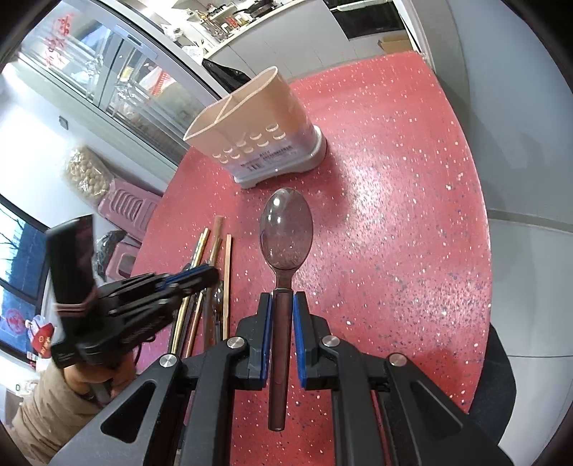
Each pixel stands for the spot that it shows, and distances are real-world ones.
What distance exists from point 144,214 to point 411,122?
1.636 m

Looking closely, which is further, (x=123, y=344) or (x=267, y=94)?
(x=267, y=94)

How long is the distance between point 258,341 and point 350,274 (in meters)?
0.137

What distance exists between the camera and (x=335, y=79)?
36.3 centimetres

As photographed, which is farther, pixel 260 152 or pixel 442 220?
pixel 260 152

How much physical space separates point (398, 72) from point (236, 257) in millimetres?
433

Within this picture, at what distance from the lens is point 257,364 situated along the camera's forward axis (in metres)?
0.070

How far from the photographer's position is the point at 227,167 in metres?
0.307

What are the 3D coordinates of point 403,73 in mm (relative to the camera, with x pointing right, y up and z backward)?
(221, 309, -259)

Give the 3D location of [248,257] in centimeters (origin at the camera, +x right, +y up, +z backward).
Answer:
(-4.1, -1.5, -28.1)

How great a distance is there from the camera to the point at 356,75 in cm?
32.8

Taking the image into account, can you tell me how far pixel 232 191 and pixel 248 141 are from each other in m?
0.133

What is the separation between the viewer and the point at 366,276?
0.186 meters

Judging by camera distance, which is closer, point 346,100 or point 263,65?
point 346,100

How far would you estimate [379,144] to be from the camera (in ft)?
0.766

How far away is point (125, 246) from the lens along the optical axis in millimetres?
1315

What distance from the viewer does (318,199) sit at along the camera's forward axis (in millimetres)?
254

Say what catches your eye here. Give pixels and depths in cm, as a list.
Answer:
- dark translucent plastic spoon (285, 229): 11.9 cm
- beige two-compartment utensil holder (251, 122): 21.7 cm
